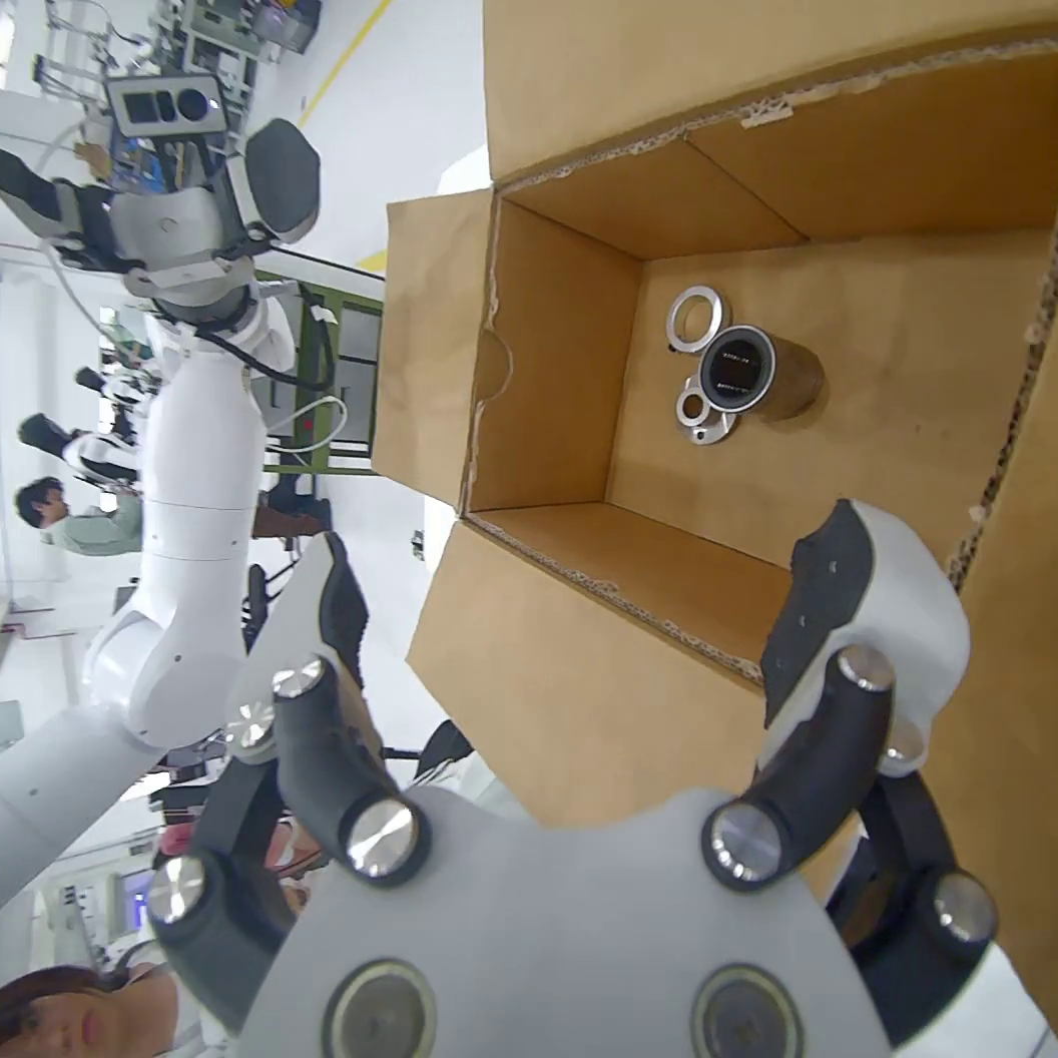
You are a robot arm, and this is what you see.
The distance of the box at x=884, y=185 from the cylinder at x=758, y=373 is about 4 inches.
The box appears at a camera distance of 8 inches.
